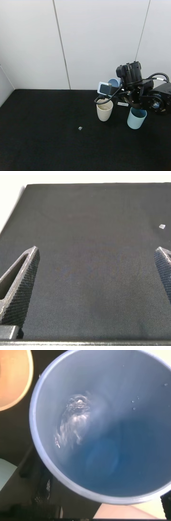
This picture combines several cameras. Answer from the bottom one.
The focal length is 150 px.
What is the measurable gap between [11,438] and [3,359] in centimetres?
12.6

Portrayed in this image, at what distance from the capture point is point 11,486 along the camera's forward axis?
7.2 cm

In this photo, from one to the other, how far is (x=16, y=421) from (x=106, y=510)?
1.673 ft

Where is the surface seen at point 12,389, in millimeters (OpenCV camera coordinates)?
(-73, -47, 158)

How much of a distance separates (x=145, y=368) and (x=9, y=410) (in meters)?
0.21

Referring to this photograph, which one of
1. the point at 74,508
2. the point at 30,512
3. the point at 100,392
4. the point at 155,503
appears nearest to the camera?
the point at 30,512

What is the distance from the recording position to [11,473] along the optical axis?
0.619ft

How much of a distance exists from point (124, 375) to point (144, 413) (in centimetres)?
3.0

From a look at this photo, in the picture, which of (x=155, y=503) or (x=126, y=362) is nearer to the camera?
(x=126, y=362)

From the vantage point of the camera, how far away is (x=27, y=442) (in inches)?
11.09

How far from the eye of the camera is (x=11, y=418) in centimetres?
24.9

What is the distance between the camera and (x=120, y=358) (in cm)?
9.3

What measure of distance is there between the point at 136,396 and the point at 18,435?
0.714 feet

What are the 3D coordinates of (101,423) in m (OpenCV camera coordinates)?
(0.014, -0.010, 0.132)

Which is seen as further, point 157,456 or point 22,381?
point 22,381

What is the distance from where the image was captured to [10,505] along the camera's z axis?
0.06m

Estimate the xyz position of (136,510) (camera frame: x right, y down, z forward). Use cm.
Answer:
(19.3, 28.7, 57.4)

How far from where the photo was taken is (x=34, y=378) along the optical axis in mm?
262

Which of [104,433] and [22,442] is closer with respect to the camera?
[104,433]

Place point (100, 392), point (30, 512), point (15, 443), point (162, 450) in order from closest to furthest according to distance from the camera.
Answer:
point (30, 512) < point (162, 450) < point (100, 392) < point (15, 443)

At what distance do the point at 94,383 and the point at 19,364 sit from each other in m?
0.09

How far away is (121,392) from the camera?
0.11 meters

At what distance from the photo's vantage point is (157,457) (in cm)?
9.5
